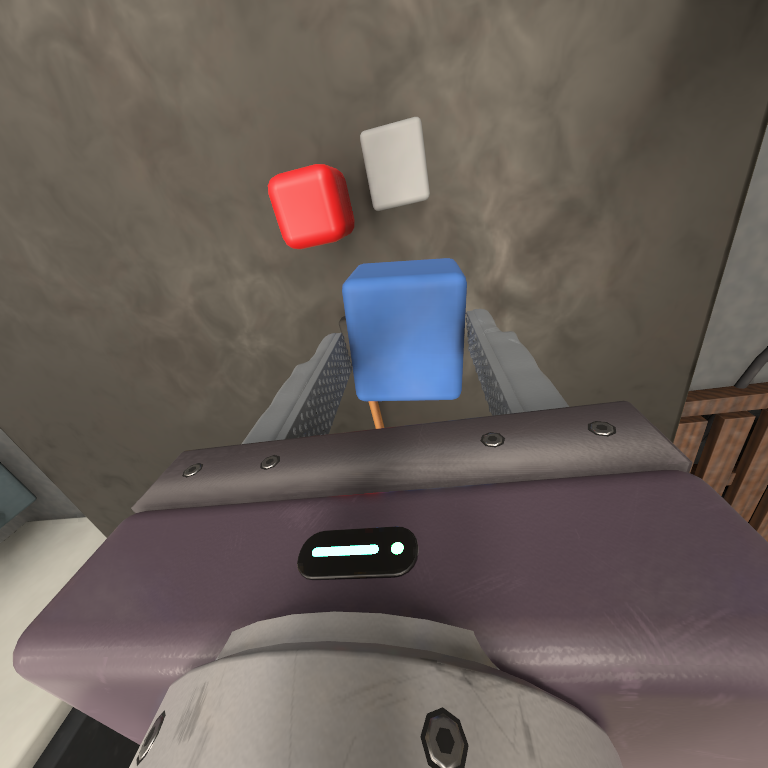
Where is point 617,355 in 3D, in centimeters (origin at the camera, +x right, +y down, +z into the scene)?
(35.0, -4.3, 48.4)

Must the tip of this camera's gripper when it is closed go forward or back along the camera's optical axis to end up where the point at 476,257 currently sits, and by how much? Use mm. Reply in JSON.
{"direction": "forward", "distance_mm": 249}

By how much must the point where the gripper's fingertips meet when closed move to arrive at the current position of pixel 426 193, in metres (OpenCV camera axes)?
(0.034, -0.184, 0.170)

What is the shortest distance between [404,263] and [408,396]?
80 millimetres

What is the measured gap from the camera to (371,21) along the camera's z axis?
12.96 inches

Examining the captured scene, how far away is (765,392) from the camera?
1317 mm

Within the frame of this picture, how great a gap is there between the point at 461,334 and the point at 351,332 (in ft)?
0.196

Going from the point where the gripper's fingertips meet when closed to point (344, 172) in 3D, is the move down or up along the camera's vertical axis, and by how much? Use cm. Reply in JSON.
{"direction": "up", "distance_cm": 23.5}

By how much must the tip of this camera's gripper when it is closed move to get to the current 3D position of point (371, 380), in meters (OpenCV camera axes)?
(-0.020, 0.022, 0.007)

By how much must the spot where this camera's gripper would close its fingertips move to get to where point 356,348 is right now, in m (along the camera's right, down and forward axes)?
(-0.028, 0.004, -0.002)

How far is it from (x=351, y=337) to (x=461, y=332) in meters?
0.060

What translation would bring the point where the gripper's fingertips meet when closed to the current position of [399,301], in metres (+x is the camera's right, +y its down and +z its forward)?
(-0.004, -0.018, -0.018)

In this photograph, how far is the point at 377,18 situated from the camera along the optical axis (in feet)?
1.076

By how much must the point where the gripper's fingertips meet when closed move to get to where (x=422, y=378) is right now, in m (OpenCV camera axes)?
(0.010, 0.021, 0.003)

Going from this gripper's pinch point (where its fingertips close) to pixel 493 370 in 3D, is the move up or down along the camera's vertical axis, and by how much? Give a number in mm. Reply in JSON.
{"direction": "down", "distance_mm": 19}

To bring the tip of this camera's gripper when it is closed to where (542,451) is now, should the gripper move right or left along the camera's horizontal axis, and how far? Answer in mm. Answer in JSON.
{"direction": "right", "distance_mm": 18}

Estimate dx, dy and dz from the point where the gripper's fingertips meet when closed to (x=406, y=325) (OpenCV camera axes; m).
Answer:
(0.000, -0.007, -0.012)

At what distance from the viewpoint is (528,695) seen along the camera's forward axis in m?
0.033

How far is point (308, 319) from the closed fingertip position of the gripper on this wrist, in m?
0.346

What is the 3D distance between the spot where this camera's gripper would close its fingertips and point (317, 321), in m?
0.340
